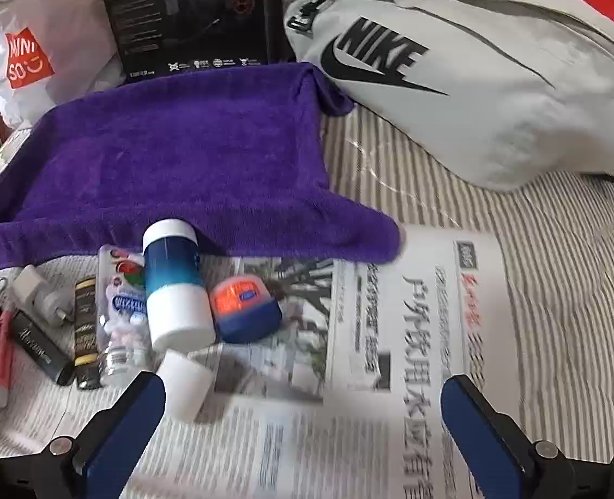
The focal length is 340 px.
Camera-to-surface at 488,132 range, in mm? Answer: 210
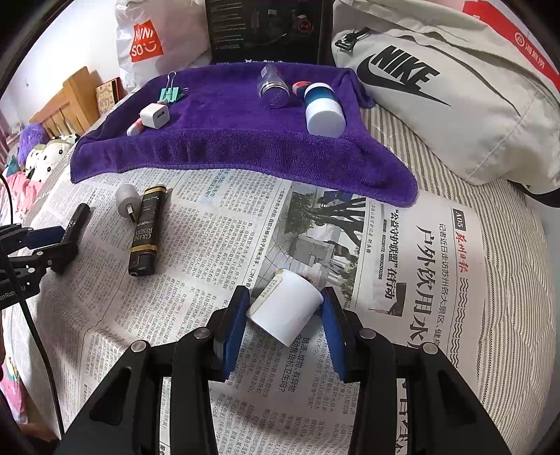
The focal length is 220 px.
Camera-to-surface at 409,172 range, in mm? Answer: 138
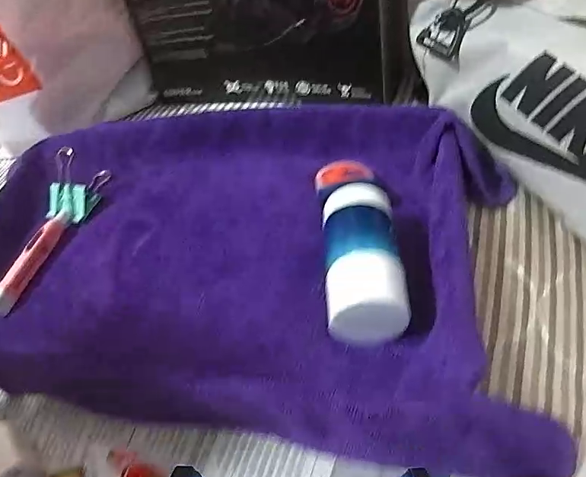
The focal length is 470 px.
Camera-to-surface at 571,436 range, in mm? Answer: 144
